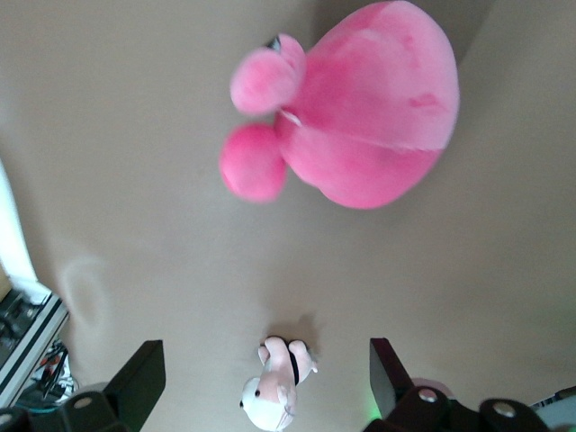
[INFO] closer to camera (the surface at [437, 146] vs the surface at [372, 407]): The surface at [437, 146]
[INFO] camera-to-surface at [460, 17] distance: 332mm
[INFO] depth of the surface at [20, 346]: 633mm
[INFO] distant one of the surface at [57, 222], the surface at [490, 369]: The surface at [490, 369]
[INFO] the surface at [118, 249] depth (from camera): 613mm
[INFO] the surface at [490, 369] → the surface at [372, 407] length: 373mm
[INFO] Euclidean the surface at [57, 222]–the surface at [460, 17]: 636mm
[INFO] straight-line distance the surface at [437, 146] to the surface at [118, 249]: 552mm
